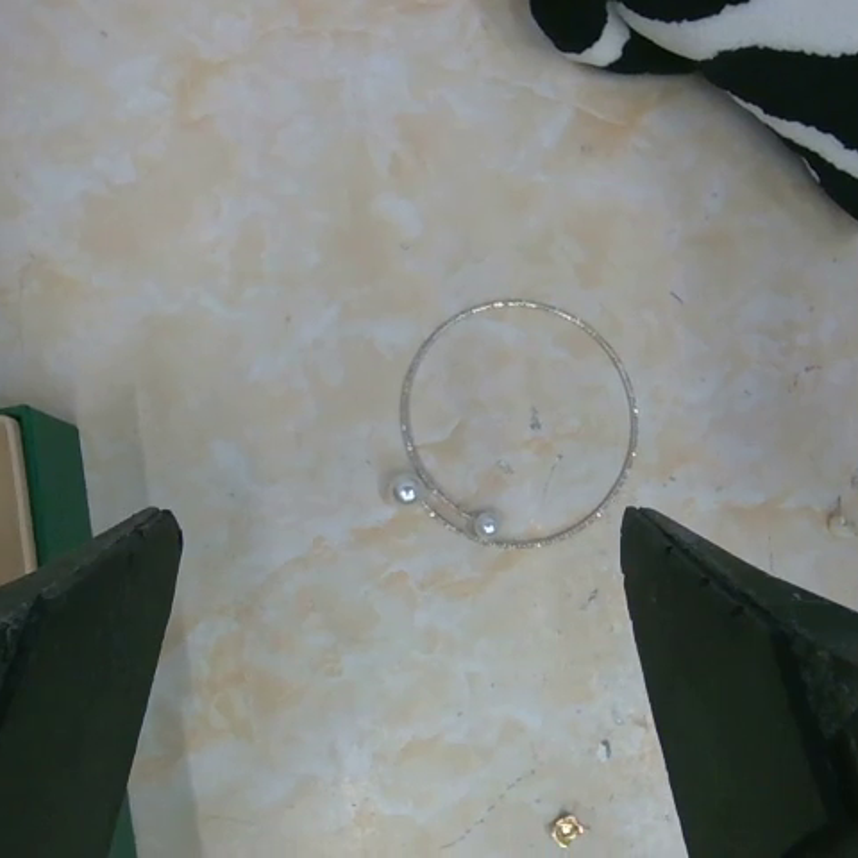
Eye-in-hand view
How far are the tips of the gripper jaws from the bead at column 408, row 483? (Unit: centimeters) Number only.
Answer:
18.6
